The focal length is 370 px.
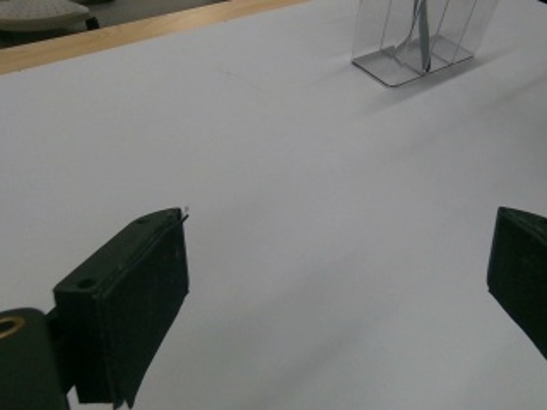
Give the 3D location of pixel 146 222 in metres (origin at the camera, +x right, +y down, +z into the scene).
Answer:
(-0.029, 0.004, 0.088)

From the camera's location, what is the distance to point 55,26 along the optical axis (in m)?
1.576

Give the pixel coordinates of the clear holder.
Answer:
(414, 46)

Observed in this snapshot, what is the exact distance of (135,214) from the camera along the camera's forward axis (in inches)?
9.17

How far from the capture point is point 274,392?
0.542ft

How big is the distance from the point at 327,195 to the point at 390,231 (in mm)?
47

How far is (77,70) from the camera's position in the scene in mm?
339

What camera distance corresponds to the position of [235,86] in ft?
1.072

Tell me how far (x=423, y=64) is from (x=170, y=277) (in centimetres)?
32.2

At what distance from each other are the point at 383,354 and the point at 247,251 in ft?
0.297

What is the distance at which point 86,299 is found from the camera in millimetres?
63

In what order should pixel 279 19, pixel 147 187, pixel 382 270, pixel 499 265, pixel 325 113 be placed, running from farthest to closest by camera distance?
1. pixel 279 19
2. pixel 325 113
3. pixel 147 187
4. pixel 382 270
5. pixel 499 265

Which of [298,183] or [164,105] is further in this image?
[164,105]

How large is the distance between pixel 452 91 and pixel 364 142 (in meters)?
0.118

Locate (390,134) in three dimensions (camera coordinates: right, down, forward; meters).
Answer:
(0.092, -0.056, 0.285)

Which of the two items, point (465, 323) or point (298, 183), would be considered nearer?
point (465, 323)

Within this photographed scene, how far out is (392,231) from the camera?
0.732ft

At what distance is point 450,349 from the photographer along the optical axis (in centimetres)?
17.5
